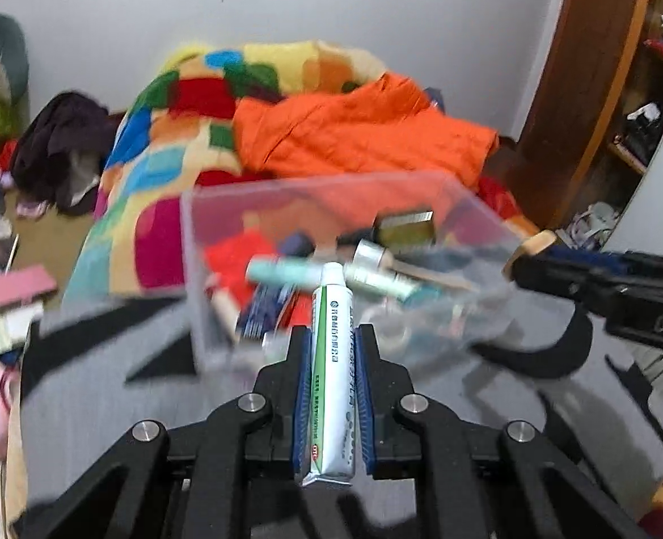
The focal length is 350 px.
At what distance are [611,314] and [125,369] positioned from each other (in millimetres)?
273

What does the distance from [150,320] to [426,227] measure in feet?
0.827

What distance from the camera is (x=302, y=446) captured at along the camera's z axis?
0.247 ft

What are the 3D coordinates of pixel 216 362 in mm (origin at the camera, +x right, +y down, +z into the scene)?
(-52, 43, 150)

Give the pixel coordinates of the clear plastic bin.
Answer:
(233,336)

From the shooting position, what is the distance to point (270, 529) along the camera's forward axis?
151 millimetres

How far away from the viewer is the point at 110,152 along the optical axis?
685 millimetres

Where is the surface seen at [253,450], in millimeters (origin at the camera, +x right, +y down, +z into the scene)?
(-18, 41, 70)

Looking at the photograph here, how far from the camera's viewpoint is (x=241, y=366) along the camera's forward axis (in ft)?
0.521

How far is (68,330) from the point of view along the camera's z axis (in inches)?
8.48

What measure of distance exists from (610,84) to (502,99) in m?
0.814

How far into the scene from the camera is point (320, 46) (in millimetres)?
780

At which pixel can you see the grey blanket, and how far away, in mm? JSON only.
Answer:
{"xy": [119, 403], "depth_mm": 184}

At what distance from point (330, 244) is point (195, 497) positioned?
0.292 metres

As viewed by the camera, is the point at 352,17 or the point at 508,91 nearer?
the point at 352,17

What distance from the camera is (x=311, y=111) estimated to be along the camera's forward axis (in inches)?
22.46

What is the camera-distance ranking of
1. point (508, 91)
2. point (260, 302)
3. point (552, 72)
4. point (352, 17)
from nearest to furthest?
point (260, 302)
point (352, 17)
point (552, 72)
point (508, 91)

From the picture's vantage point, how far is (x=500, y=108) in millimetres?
2033

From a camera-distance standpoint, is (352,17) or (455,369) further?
(352,17)
